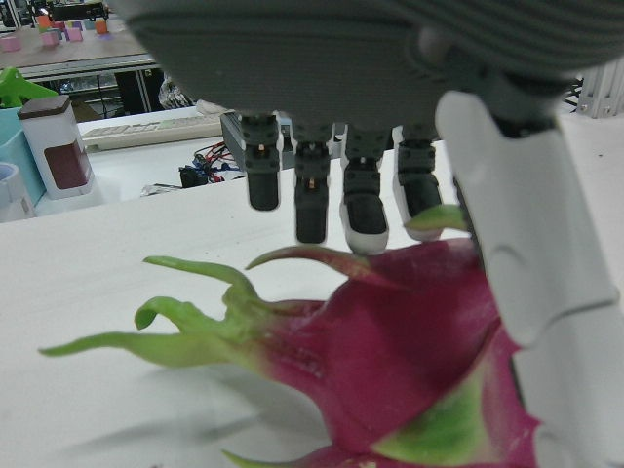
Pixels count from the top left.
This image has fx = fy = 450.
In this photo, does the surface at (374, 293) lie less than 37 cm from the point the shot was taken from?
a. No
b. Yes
b.
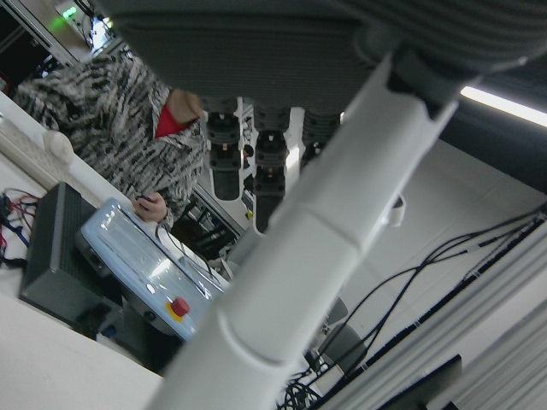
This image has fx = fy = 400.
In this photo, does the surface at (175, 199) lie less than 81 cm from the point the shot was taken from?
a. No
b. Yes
a.
